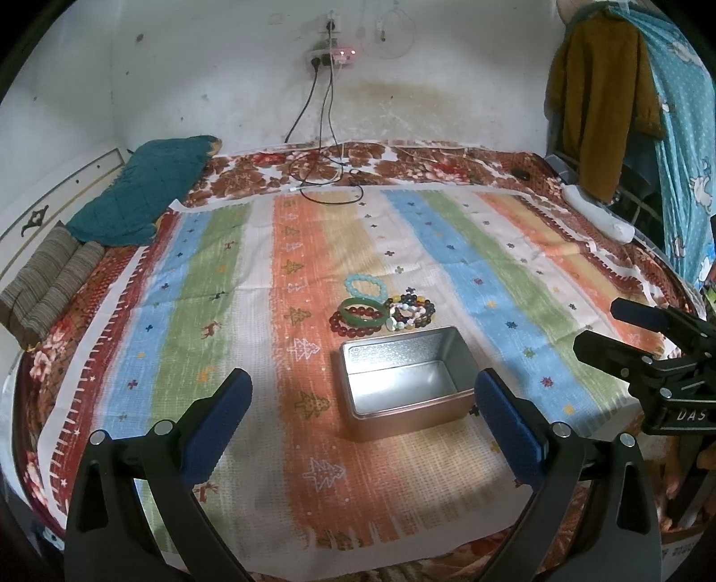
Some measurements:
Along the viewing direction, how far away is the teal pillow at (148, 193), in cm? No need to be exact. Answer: 59 cm
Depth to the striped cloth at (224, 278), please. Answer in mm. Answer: 459 mm
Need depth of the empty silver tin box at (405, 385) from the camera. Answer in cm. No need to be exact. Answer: 32 cm
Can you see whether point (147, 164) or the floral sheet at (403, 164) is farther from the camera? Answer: the floral sheet at (403, 164)
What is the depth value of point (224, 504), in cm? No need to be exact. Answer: 19 cm
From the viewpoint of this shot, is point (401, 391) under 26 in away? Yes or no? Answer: yes
